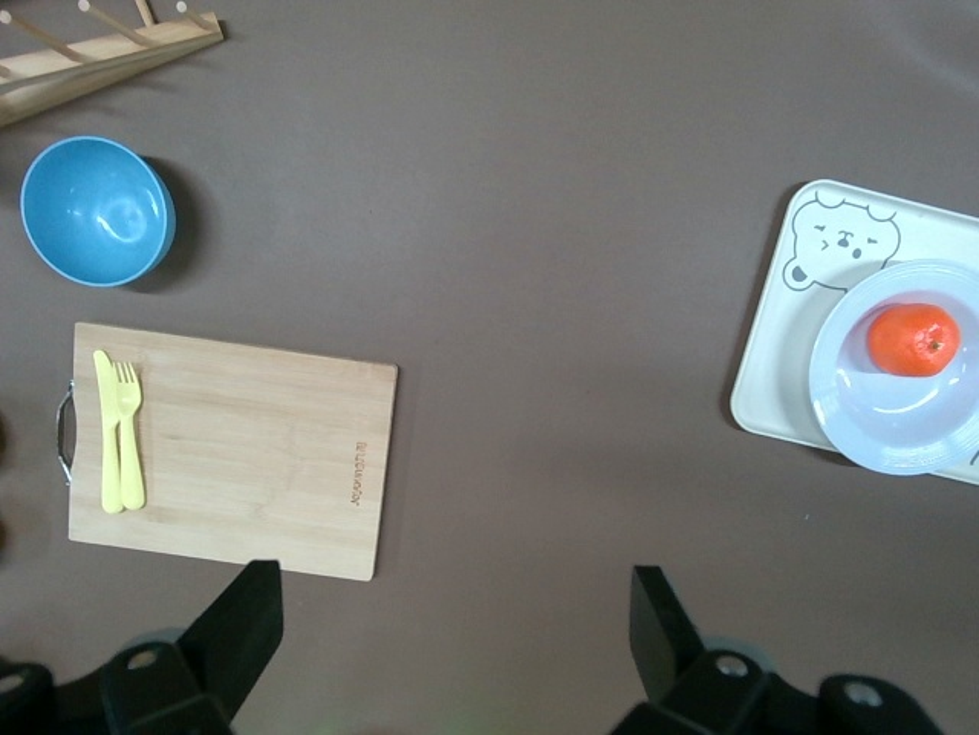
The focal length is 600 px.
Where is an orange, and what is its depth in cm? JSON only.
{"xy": [913, 339], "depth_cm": 56.5}
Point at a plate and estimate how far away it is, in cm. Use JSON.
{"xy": [900, 441], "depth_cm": 62.2}
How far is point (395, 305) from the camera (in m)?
0.611
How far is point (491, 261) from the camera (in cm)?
60.5
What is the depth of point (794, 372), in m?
0.622
